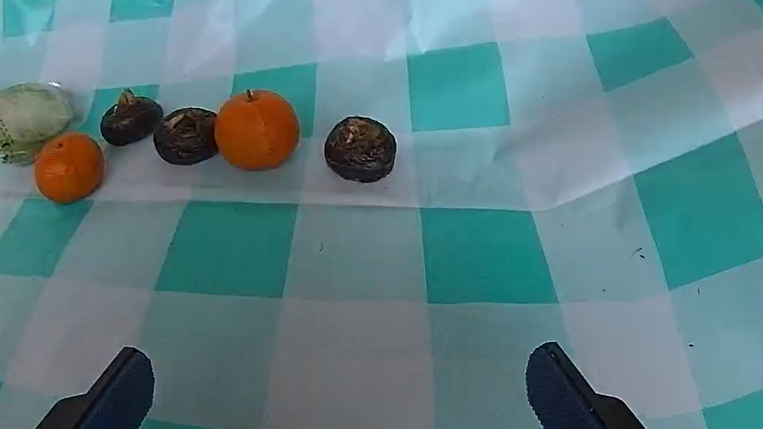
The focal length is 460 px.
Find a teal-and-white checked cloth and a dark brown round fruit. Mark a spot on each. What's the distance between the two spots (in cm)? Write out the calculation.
Teal-and-white checked cloth: pixel (664, 135), depth ≈ 16.7 cm
Dark brown round fruit: pixel (360, 148), depth ≈ 22.1 cm
Offset in the image plane ≈ 13.8 cm
Depth offset = 22.1 - 16.7 = 5.4 cm
Straight-line distance = √(offset in the image plane² + depth offset²) = √(13.8² + 5.4²) = 14.8 cm
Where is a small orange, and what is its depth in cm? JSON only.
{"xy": [69, 165], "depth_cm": 20.7}
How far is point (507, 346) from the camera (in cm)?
15.9
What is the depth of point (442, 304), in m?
0.174
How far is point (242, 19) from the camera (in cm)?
28.4
